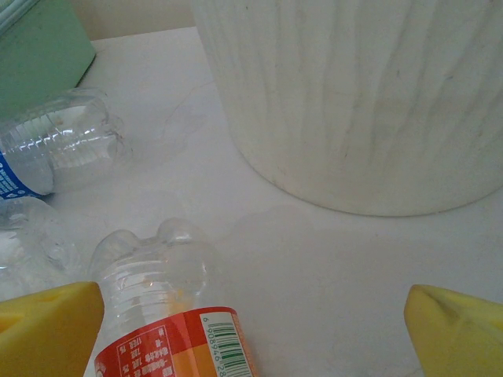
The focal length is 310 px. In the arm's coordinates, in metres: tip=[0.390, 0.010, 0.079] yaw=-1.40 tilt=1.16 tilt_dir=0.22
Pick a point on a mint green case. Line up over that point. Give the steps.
Mint green case: pixel (48, 53)
Going straight down, the gripper lands at: (270, 348)
Error right in the picture ≈ -0.193 m
Error up in the picture ≈ 0.240 m
Picture right, in the arm's axes = (cos(yaw), sin(yaw)) = (cos(-1.40), sin(-1.40)) = (0.170, -0.985)
Picture up, in the arm's axes = (-sin(yaw), cos(yaw)) = (0.985, 0.170)
Move = error right × picture right + error up × picture up = -0.193 × (0.170, -0.985) + 0.240 × (0.985, 0.170) = (0.204, 0.231) m
New position = tip + move = (0.390, 0.010) + (0.204, 0.231) = (0.594, 0.241) m
Length of the move = √(0.204² + 0.231²) = 0.308 m
Already lined up (within 0.02 m)? 0.308 ≥ 0.02, so no
